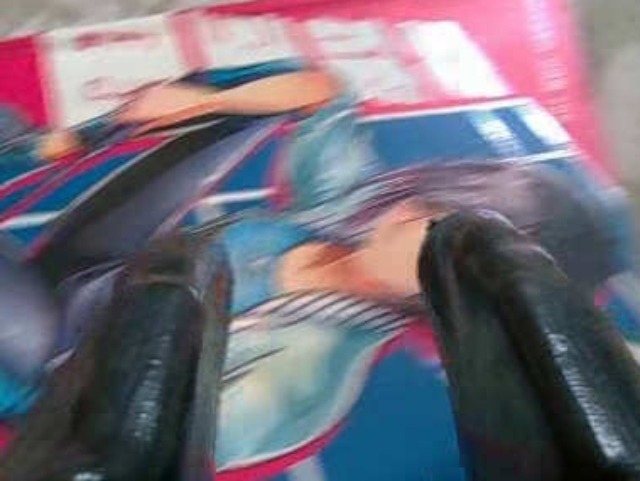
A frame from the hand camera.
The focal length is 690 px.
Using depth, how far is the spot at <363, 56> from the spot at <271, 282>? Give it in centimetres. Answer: 7.3 centimetres.
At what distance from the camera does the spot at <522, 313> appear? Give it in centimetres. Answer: 6.8 centimetres.
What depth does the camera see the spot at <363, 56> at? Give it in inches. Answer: 7.3 inches.
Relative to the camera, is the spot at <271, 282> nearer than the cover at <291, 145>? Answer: Yes.
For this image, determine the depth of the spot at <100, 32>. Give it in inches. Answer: 8.5 inches.
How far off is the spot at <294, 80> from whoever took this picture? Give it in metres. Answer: 0.185 metres.
